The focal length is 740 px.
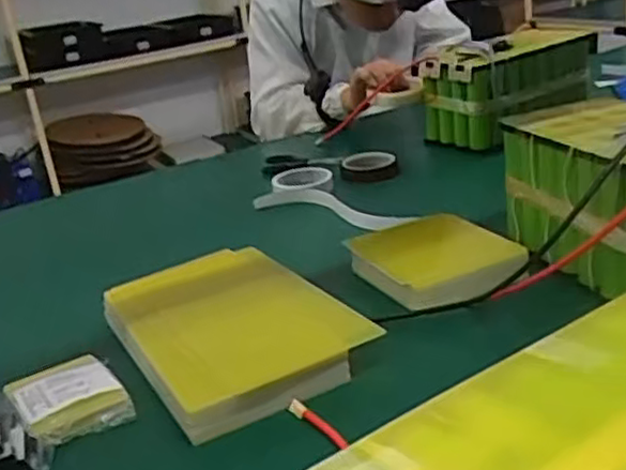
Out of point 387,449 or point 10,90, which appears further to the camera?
point 10,90

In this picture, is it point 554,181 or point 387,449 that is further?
point 554,181

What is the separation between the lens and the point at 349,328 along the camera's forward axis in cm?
63.4

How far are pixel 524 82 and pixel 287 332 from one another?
2.182ft

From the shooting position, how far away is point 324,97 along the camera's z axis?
1.288m

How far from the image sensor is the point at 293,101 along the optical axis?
1325 mm

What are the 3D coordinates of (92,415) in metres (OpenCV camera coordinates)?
(-0.179, 0.147, 0.602)

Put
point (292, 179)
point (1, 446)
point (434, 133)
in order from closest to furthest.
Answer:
point (1, 446) < point (292, 179) < point (434, 133)

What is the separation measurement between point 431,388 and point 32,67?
7.516ft

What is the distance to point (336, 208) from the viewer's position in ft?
3.205

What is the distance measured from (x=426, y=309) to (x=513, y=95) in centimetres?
54.3

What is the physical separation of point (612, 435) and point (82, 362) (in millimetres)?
493

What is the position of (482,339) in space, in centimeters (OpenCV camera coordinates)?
(15.3, 9.5, 66.6)

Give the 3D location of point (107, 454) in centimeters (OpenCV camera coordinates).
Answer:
(-15.8, 16.9, 57.0)

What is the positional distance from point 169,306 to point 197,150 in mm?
2214

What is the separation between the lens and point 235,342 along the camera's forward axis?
2.108 ft

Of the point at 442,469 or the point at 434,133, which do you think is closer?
the point at 442,469

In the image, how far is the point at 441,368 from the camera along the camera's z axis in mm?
653

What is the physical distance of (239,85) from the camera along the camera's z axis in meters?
2.789

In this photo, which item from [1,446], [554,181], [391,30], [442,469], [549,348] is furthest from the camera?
[391,30]

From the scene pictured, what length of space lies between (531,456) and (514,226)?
562 mm

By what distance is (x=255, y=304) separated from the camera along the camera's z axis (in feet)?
2.265

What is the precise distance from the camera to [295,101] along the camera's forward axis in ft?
4.343
